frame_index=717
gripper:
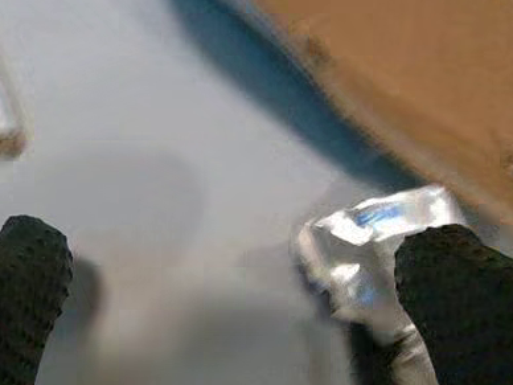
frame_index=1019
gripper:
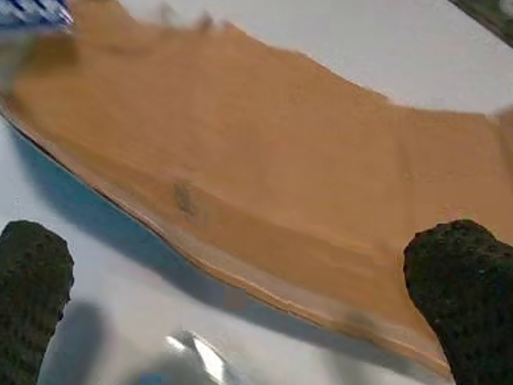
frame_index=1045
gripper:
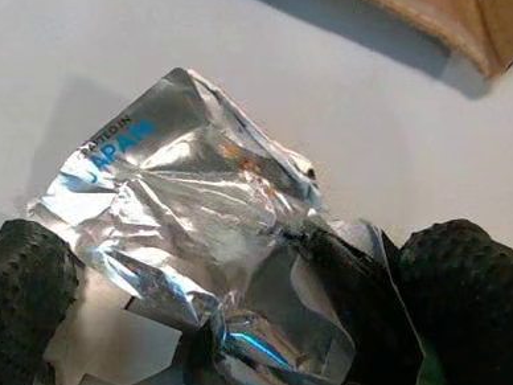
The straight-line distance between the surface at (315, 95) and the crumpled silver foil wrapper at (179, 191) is 6 cm.
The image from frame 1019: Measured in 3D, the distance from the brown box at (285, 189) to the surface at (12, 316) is 13 cm.
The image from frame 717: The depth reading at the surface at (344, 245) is 14 cm.
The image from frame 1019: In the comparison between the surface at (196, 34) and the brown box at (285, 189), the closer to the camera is the brown box at (285, 189).
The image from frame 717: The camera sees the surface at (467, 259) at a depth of 9 cm.
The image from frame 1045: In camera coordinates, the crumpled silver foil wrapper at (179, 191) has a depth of 10 cm.
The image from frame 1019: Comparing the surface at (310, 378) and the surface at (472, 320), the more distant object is the surface at (310, 378).
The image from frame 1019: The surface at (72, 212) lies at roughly 15 cm from the camera.
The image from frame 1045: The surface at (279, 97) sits 13 cm from the camera.
